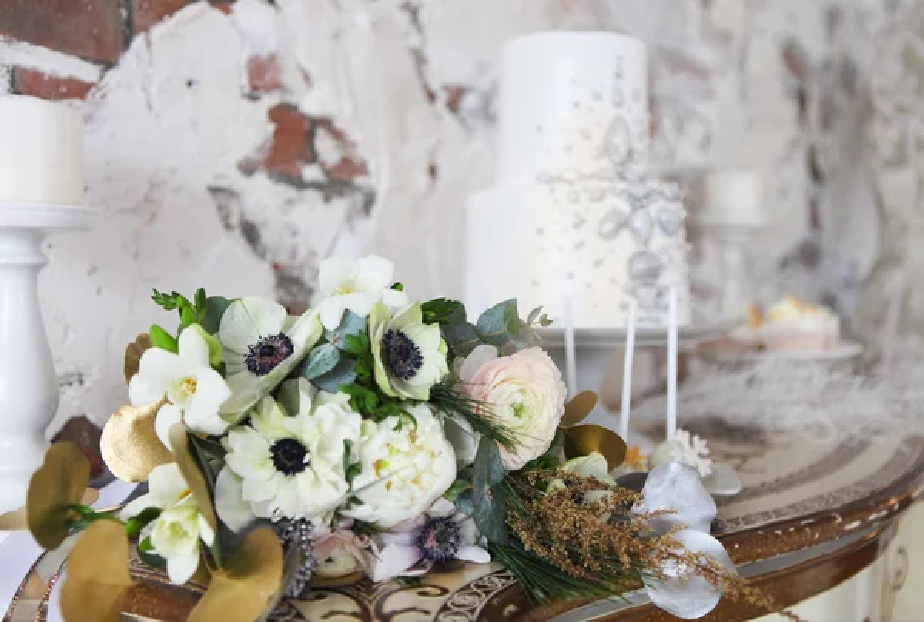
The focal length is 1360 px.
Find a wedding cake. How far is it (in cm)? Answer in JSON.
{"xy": [576, 190], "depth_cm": 117.8}
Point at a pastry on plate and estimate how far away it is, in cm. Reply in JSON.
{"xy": [800, 327], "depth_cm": 159.4}
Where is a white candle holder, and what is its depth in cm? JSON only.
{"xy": [733, 260], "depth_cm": 177.3}
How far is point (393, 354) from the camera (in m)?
0.878
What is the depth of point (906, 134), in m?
2.065
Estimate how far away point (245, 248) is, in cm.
125.6
